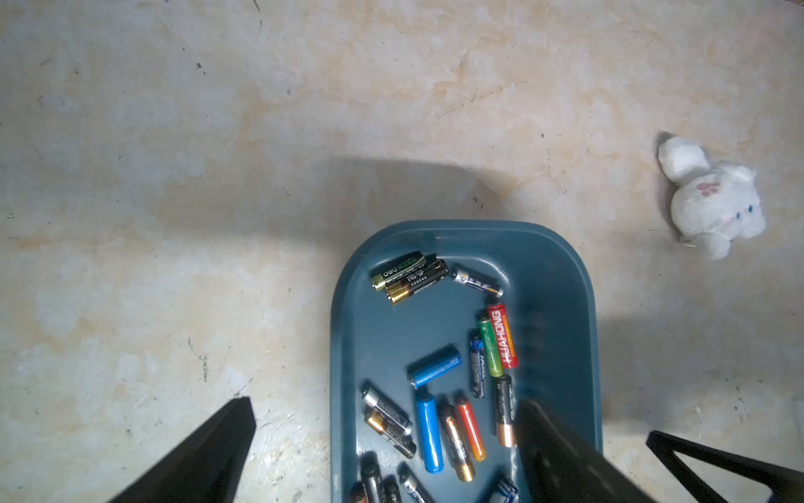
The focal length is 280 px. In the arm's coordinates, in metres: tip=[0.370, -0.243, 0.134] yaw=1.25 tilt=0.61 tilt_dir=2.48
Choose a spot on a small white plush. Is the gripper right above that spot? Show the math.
Small white plush: pixel (716, 208)
Where the gripper would land: (359, 342)
Error right in the picture ~ 0.307 m
Error up in the picture ~ 0.099 m
Picture right, in the arm's axes = (cos(yaw), sin(yaw)) = (cos(1.25), sin(1.25)) = (0.315, 0.949)
Picture up, in the arm's axes = (-sin(yaw), cos(yaw)) = (-0.949, 0.315)
Move = error right * picture right + error up * picture up = 0.307 * (0.315, 0.949) + 0.099 * (-0.949, 0.315) = (0.003, 0.323) m
New position = tip + move = (0.370, -0.243) + (0.003, 0.323) = (0.373, 0.080) m
Distance to move = sqrt(0.003**2 + 0.323**2) = 0.323 m
Lined up (within 0.02 m)? 0.323 >= 0.02, so no
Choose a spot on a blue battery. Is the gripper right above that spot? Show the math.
Blue battery: pixel (425, 402)
Where the gripper would land: (359, 342)
Error right in the picture ~ 0.049 m
Error up in the picture ~ -0.042 m
Picture right, in the arm's axes = (cos(yaw), sin(yaw)) = (cos(1.25), sin(1.25)) = (0.315, 0.949)
Picture up, in the arm's axes = (-sin(yaw), cos(yaw)) = (-0.949, 0.315)
Move = error right * picture right + error up * picture up = 0.049 * (0.315, 0.949) + (-0.042) * (-0.949, 0.315) = (0.055, 0.033) m
New position = tip + move = (0.370, -0.243) + (0.055, 0.033) = (0.425, -0.210) m
Distance to move = sqrt(0.055**2 + 0.033**2) = 0.064 m
Lined up (within 0.02 m)? 0.064 >= 0.02, so no
